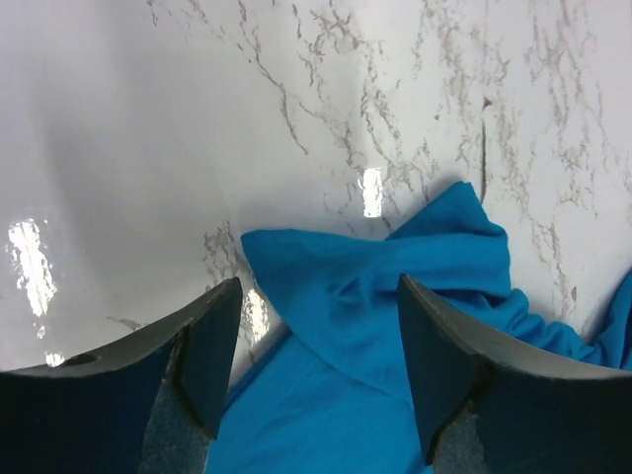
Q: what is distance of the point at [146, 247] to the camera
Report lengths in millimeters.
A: Its depth is about 146 mm.
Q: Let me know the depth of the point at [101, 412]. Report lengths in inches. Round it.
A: I'd estimate 2 in.
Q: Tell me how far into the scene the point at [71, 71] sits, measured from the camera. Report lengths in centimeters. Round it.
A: 12 cm from the camera.
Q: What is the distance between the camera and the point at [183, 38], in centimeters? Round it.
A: It's 14 cm away.
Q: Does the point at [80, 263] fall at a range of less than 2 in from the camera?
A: no
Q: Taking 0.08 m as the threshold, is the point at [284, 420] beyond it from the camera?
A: yes
